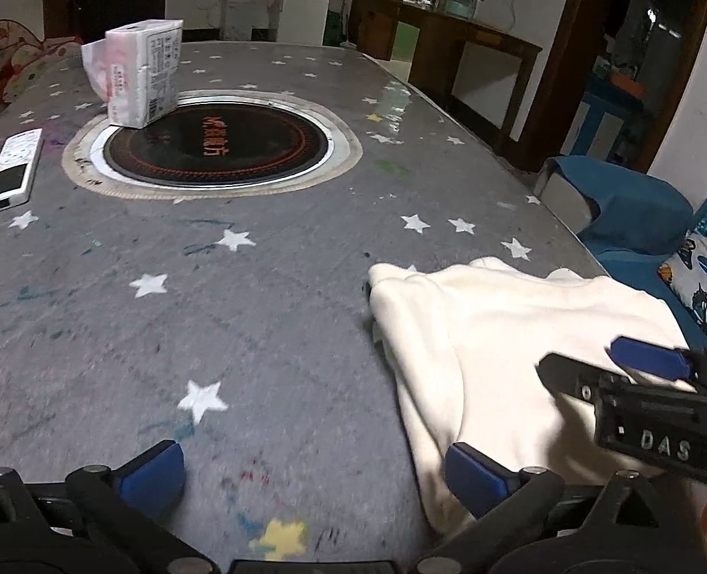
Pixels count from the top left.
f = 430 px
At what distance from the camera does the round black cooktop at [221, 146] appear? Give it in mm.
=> Around 401 millimeters.
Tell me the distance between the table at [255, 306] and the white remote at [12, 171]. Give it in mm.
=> Around 286 millimeters.
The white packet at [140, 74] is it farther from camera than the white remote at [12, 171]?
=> Yes.
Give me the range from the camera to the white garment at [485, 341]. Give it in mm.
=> Around 218 millimeters.
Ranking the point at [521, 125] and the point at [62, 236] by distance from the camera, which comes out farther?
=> The point at [521, 125].
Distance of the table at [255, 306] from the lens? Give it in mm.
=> Around 238 millimeters.
